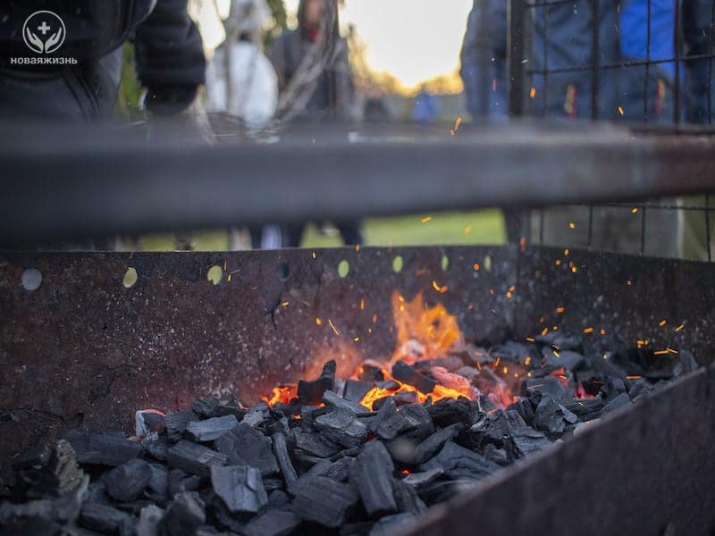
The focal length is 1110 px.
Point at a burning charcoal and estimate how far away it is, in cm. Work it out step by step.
Pixel: (374, 479)
Opposite edges: (369, 442), (379, 513)
Span in pixels = sqrt((379 - 369)^2 + (513 - 442)^2) = 72 px
Actual span ≈ 7.0 cm
Depth = focal length * actual span / span in pixels = 1110 * 7.0 / 72 = 107.9 cm
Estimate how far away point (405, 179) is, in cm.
73.7
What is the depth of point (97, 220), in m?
0.694
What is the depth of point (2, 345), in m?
1.175
